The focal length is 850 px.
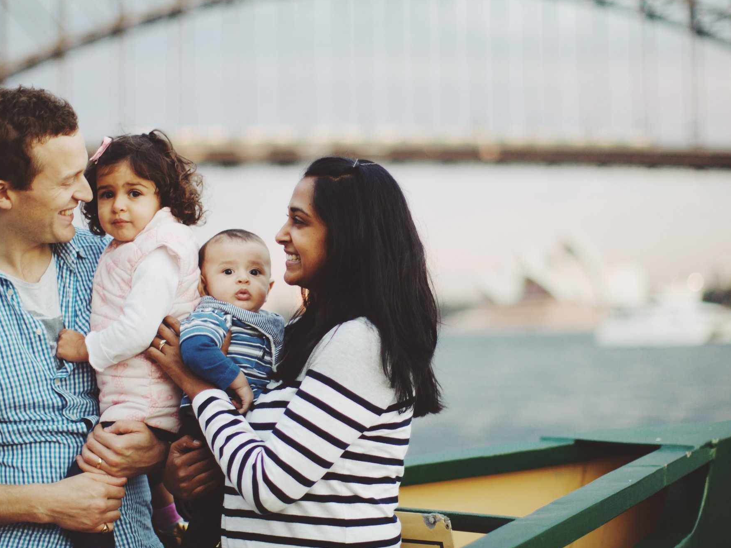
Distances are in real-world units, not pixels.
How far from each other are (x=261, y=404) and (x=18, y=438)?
414mm

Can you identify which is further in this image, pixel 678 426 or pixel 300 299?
pixel 678 426

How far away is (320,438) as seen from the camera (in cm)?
122

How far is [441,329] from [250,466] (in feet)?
1.65

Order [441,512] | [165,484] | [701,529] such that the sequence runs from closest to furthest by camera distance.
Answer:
[165,484] → [441,512] → [701,529]

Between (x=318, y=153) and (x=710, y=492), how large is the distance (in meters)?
18.2

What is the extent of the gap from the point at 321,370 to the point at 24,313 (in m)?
0.57

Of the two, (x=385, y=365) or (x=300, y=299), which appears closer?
(x=385, y=365)

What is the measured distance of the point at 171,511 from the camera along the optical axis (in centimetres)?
196

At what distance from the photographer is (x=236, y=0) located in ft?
83.5

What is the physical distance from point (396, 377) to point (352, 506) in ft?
0.69

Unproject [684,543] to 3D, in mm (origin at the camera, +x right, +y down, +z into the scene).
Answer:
(810, 685, 2171)

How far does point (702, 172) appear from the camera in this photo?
2219cm

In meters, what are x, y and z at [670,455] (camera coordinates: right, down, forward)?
(0.80, 0.48, 2.24)

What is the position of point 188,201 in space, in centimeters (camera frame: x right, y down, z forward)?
(-36, -15, 171)

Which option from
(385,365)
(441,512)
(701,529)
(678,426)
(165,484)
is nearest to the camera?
(385,365)

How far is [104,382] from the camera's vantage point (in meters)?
1.52

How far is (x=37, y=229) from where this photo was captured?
1475 mm

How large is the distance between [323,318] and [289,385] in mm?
121

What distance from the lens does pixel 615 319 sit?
171 feet

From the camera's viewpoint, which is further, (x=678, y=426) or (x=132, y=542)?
(x=678, y=426)

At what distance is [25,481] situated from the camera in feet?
4.62

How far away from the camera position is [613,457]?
2.75 meters
